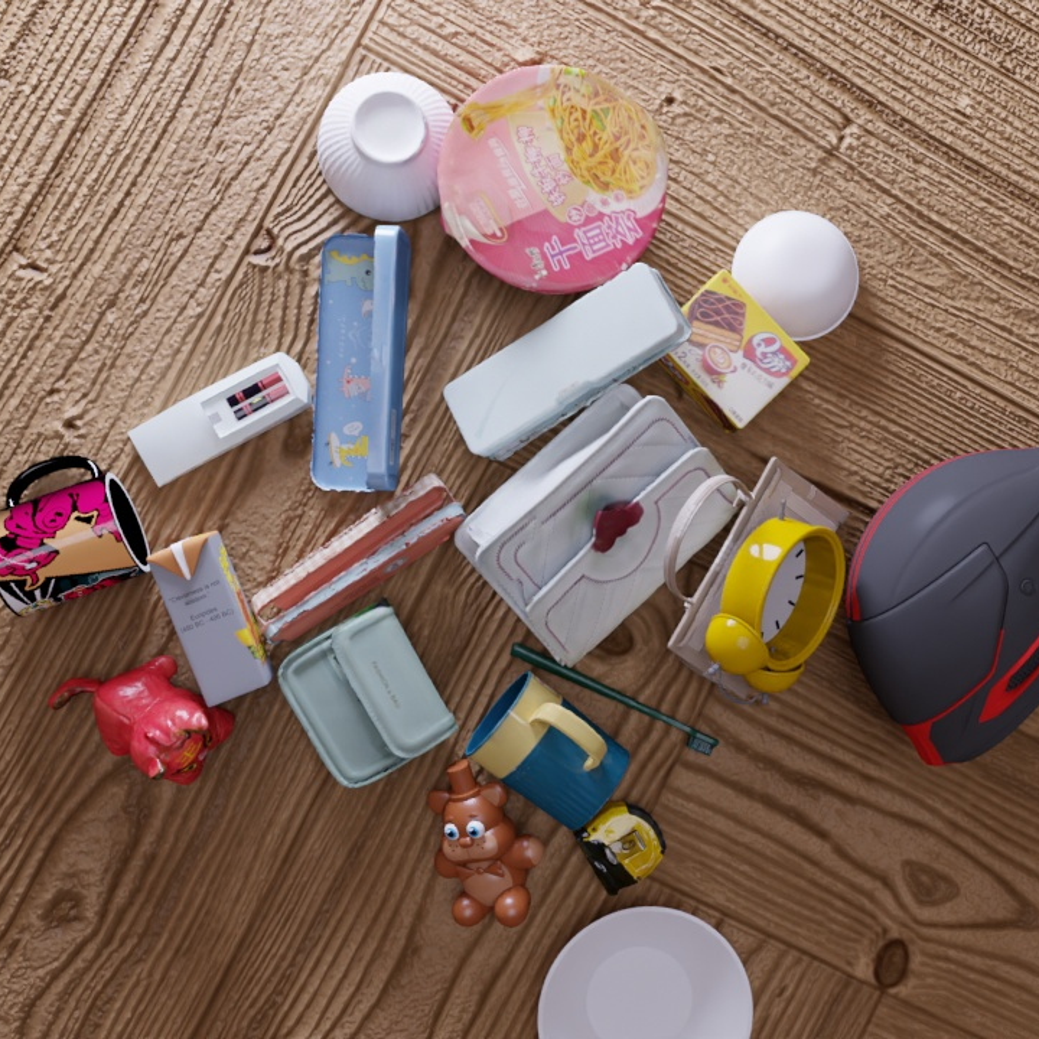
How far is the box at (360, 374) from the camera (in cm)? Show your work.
Endpoints: (378, 226), (365, 491)
Real size: about 20.9 cm
Apparent size = sqrt((378 - 365)^2 + (491 - 226)^2) = 265 px
Focal length: about 1320 px
Depth = focal length * real size / apparent size = 1320 * 20.9 / 265 = 104.1 cm
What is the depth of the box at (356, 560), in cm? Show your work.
Endpoints: (261, 630), (456, 500)
Real size: about 18.6 cm
Apparent size = sqrt((456 - 261)^2 + (630 - 500)^2) = 234 px
Depth = focal length * real size / apparent size = 1320 * 18.6 / 234 = 104.9 cm
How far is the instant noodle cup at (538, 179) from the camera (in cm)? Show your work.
Endpoints: (436, 176), (667, 176)
Real size: about 18.5 cm
Apparent size = 667 - 436 = 231 px
Depth = focal length * real size / apparent size = 1320 * 18.5 / 231 = 105.7 cm
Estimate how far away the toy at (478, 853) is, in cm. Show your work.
Endpoints: (462, 758), (478, 924)
Real size: about 13.1 cm
Apparent size = sqrt((478 - 462)^2 + (924 - 758)^2) = 167 px
Depth = focal length * real size / apparent size = 1320 * 13.1 / 167 = 103.5 cm
